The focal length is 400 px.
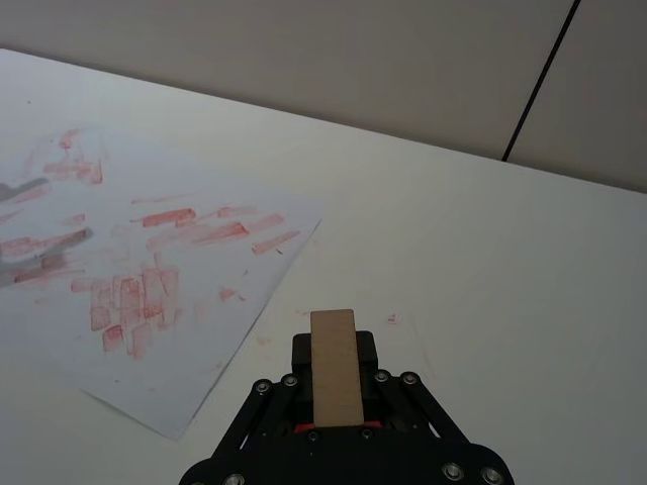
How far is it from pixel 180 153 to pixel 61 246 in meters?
0.14

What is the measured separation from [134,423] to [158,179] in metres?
0.22

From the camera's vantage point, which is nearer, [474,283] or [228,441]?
[228,441]

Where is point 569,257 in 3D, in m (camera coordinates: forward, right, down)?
(0.328, 0.206, 0.012)

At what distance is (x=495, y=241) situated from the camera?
0.34 metres

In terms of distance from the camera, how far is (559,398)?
0.814 ft

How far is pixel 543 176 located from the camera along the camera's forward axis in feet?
1.31

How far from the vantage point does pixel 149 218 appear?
33.3cm

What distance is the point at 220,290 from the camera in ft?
0.95

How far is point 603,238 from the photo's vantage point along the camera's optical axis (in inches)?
13.53

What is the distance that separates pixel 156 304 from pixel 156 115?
250 millimetres

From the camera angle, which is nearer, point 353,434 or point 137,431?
point 353,434

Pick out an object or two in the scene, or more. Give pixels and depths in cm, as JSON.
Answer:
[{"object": "stamp", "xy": [334, 367], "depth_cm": 14.3}]

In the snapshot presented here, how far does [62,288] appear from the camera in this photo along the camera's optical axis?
0.28 meters

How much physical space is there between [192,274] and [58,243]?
0.375 ft

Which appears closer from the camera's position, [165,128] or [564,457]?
[564,457]

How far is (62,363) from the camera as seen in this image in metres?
0.25

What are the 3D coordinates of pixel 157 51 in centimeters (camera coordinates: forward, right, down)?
(46.3, -19.3, -22.5)
